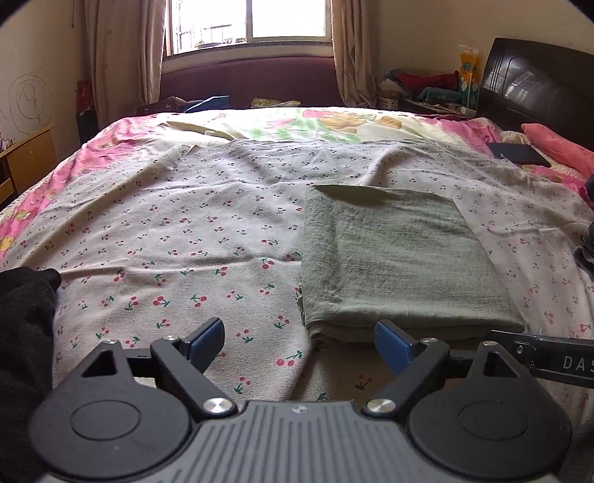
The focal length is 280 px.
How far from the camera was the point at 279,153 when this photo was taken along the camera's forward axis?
21.31 inches

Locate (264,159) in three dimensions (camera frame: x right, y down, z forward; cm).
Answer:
(-6.1, -15.5, 51.1)

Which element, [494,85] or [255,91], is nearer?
[494,85]

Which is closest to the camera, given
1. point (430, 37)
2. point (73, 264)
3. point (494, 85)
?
point (73, 264)

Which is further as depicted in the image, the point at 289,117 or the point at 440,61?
the point at 440,61

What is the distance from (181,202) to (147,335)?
0.24 m

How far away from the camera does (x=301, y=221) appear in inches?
13.85

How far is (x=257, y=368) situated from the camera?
7.15 inches

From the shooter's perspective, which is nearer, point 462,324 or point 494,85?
point 462,324

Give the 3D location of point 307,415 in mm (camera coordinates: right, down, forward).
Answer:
(2, 40, 55)

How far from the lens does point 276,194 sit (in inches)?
16.49

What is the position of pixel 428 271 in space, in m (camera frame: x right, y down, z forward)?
(0.116, 0.025, 0.225)

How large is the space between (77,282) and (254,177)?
327mm

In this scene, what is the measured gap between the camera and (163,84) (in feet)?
5.72

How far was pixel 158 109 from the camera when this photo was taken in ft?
5.26

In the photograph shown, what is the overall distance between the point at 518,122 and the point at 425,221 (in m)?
1.23

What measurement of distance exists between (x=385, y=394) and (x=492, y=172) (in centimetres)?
67.2

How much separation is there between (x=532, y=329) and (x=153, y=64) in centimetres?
240.5

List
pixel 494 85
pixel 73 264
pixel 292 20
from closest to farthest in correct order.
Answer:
pixel 73 264 → pixel 494 85 → pixel 292 20

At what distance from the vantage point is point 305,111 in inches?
38.88

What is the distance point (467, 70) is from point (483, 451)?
6.555 ft

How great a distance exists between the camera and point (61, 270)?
0.817 feet

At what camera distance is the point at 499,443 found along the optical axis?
1.37 inches
